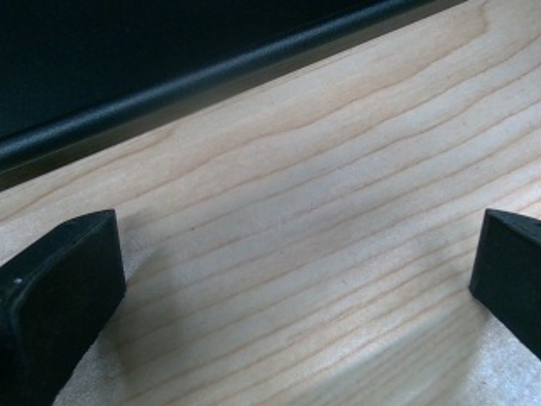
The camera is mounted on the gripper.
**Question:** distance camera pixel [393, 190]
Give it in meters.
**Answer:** 0.129

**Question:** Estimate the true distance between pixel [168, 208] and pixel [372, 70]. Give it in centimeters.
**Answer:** 9.2

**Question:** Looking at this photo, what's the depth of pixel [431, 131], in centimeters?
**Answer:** 13.4

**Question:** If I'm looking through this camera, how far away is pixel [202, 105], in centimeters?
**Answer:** 13.3

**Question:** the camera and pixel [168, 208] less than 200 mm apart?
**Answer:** yes

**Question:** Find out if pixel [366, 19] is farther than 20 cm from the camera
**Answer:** no

